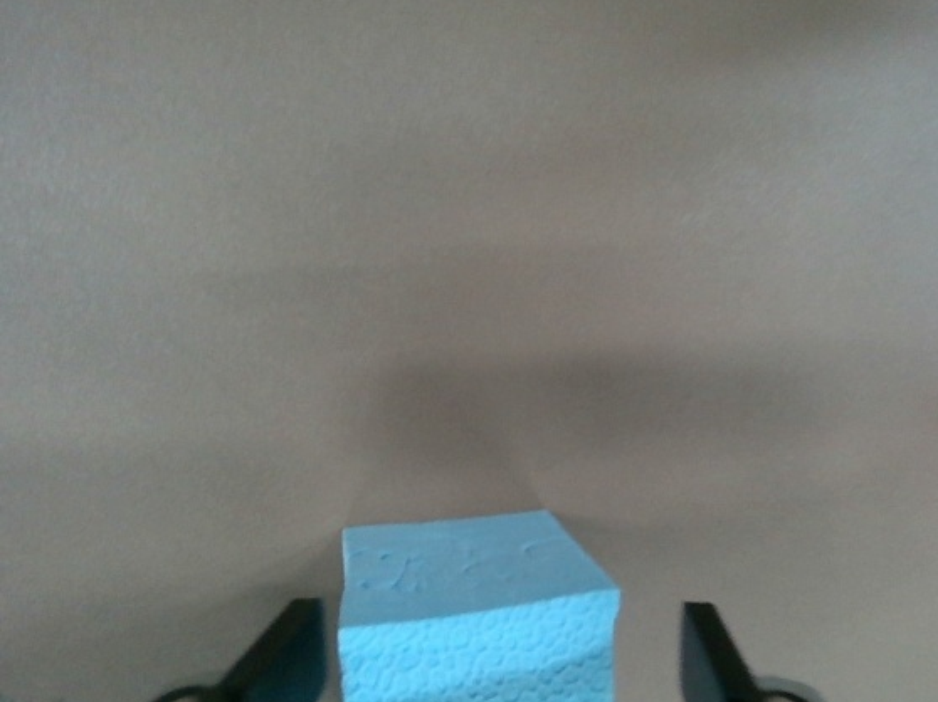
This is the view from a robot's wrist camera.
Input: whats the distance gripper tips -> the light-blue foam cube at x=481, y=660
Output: 1.5 in
